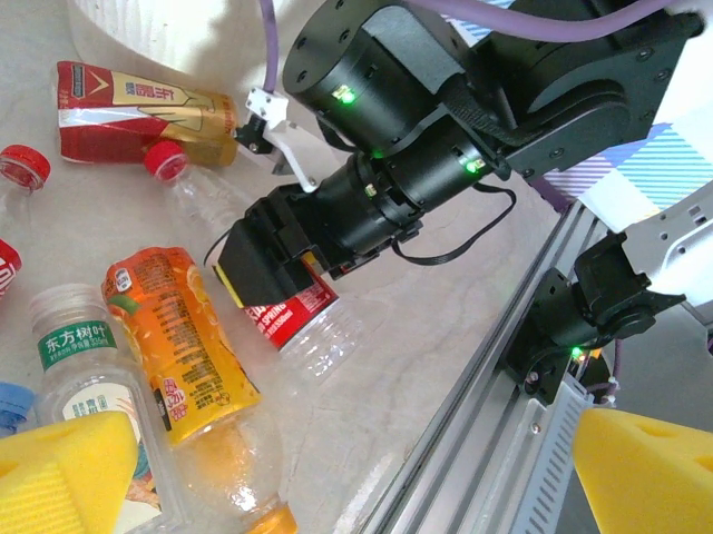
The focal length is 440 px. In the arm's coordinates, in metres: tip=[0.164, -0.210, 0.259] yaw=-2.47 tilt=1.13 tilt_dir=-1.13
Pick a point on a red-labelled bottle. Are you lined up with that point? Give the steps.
Red-labelled bottle: pixel (23, 166)
Where the gripper would land if lowered vertically: (184, 530)
Gap right in the picture: about -0.160 m
Gap up in the picture: about 0.209 m
Picture right, in the arm's axes = (cos(yaw), sin(yaw)) = (cos(-2.47), sin(-2.47)) = (-0.783, -0.622)
Picture up, in the arm's axes = (-sin(yaw), cos(yaw)) = (0.622, -0.783)
Move = gap right * picture right + gap up * picture up = -0.160 * (-0.783, -0.622) + 0.209 * (0.622, -0.783) = (0.255, -0.064) m
Target = tip + move = (0.164, -0.210) + (0.255, -0.064) = (0.419, -0.274) m
Distance to move = sqrt(0.255^2 + (-0.064)^2) = 0.263 m
Lined up (within 0.02 m)? 0.263 >= 0.02, so no
